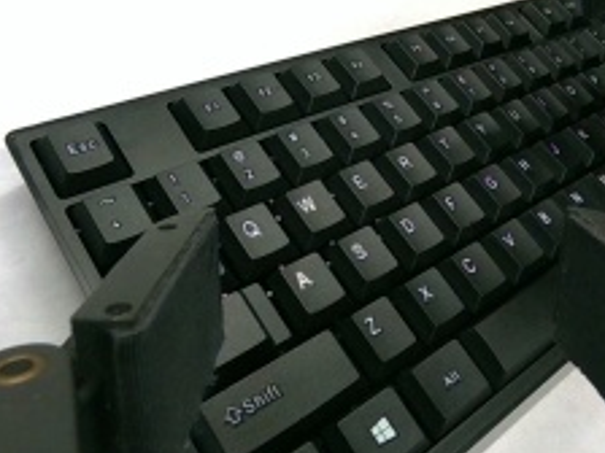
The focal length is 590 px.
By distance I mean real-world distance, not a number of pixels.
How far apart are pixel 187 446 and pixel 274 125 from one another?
0.094m

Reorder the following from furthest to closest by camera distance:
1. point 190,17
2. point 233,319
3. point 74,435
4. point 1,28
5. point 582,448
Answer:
point 190,17 > point 1,28 > point 582,448 > point 233,319 > point 74,435

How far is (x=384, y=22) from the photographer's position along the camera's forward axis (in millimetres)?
256

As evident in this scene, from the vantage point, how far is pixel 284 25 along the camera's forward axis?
23.7 centimetres

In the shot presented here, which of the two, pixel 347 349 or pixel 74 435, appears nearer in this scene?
pixel 74 435

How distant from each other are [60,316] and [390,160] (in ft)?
0.331

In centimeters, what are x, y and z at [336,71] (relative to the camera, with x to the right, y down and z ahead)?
(1.2, -5.3, 19.8)

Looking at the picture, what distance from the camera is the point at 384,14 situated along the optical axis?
0.259 meters

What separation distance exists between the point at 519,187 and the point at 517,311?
0.160ft

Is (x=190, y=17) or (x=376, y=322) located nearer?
(x=376, y=322)

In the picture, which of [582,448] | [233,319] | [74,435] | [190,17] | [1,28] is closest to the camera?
[74,435]

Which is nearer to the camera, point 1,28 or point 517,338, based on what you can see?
point 517,338

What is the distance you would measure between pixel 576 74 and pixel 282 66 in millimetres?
134

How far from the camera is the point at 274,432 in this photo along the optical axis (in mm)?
129

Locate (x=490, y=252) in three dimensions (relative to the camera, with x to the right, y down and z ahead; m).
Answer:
(0.058, 0.008, 0.176)

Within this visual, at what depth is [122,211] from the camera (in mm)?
147

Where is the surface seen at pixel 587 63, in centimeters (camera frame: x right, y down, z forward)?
(12.4, -7.1, 24.4)

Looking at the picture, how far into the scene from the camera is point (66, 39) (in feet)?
0.662

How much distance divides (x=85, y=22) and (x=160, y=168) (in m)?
0.083

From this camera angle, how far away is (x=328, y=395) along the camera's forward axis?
0.136 metres

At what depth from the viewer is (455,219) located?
17.3 cm

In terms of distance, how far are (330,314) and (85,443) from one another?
9.3 cm

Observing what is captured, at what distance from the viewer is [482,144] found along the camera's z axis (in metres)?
0.195
